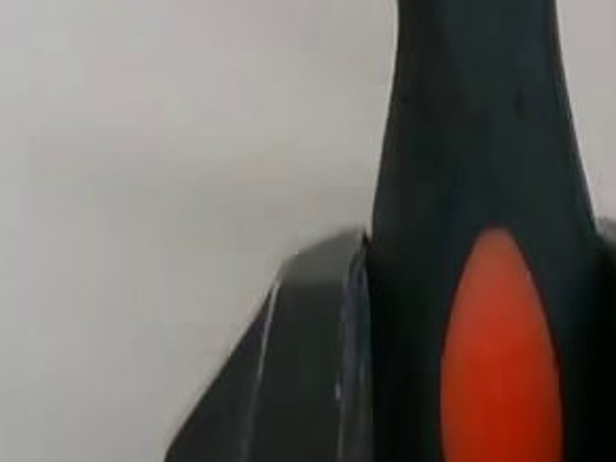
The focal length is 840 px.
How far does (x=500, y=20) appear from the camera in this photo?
8.2 centimetres

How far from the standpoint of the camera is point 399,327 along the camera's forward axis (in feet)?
0.25

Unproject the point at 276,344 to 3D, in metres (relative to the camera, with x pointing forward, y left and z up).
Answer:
(0.066, 0.002, -0.009)

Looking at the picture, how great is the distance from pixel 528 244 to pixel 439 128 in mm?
15

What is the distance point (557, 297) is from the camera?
0.07m

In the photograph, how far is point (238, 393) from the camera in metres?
0.06

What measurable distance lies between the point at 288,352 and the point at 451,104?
0.03 m

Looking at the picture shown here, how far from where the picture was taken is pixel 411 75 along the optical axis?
84 millimetres

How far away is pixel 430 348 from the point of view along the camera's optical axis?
0.07m

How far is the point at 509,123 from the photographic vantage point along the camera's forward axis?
0.256ft

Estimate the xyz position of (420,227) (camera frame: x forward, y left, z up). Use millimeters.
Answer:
(78, -10, 0)

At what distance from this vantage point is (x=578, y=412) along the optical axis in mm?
70

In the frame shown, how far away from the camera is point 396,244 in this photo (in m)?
0.08

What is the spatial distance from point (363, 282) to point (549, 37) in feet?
0.10

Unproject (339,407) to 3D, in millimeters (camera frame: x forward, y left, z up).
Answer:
(60, -2, -13)

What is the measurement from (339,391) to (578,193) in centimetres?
3.3
